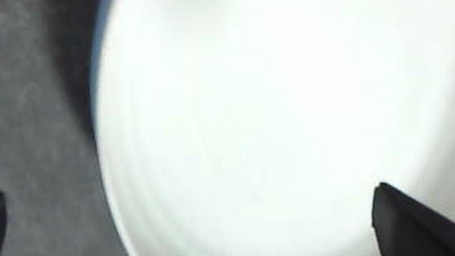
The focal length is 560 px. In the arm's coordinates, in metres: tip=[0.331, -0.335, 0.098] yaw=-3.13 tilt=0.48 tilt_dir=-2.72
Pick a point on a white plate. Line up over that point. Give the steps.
White plate: at (324, 15)
Spot straight below the gripper: (116, 134)
Error right in the picture ≈ 0.083 m
Error up in the picture ≈ 0.033 m
Picture right, in the arm's axes = (cos(yaw), sin(yaw)) = (cos(-3.13), sin(-3.13)) = (-1.000, -0.012)
Picture up, in the arm's axes = (-sin(yaw), cos(yaw)) = (0.012, -1.000)
Move = error right · picture right + error up · picture up = 0.083 · (-1.000, -0.012) + 0.033 · (0.012, -1.000) = (-0.083, -0.034) m
Goal = tip + move = (0.331, -0.335) + (-0.083, -0.034) = (0.248, -0.369) m
Length of the move = √((-0.083)² + (-0.034)²) = 0.090 m
Already lined up (within 0.02 m)? 0.090 ≥ 0.02, so no
